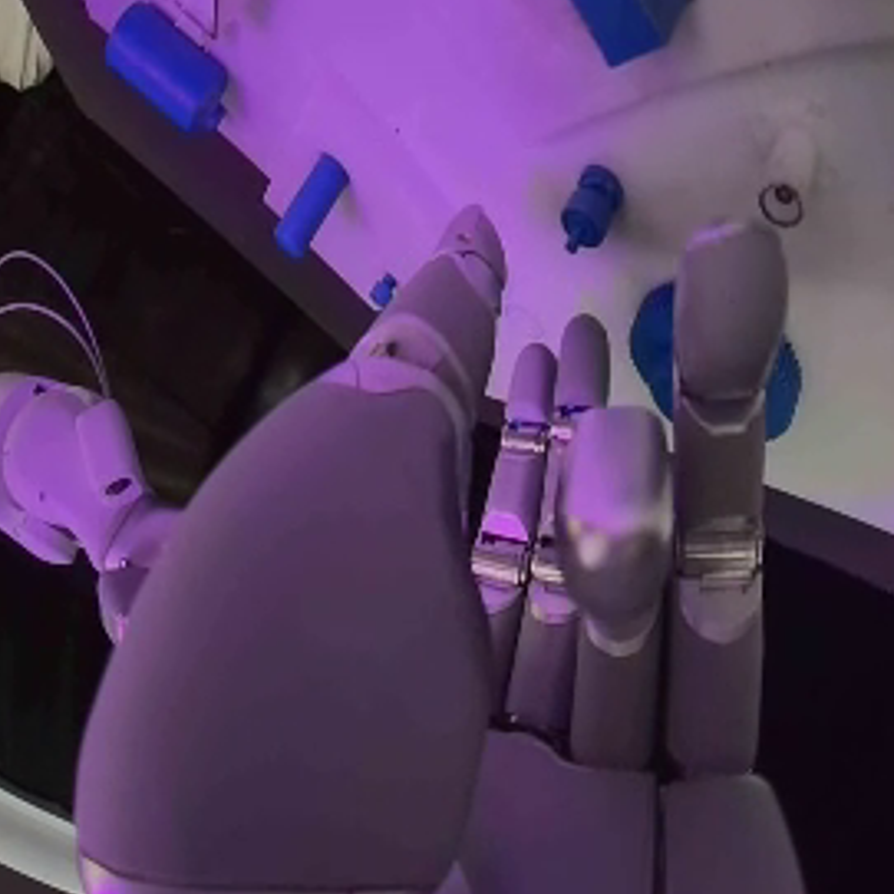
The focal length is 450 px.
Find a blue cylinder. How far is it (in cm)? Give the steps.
Position in the image: (324, 183)
Endpoints: (285, 248), (337, 164)
Size in pixels = √((337 − 285)² + (248 − 164)²) = 99 px
Real size ≈ 3.8 cm
Depth = focal length × real size ÷ size in pixels = 450 × 3.8 ÷ 99 = 17.3 cm
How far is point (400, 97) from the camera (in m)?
0.140
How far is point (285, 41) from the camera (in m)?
0.146
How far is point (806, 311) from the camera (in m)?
0.099
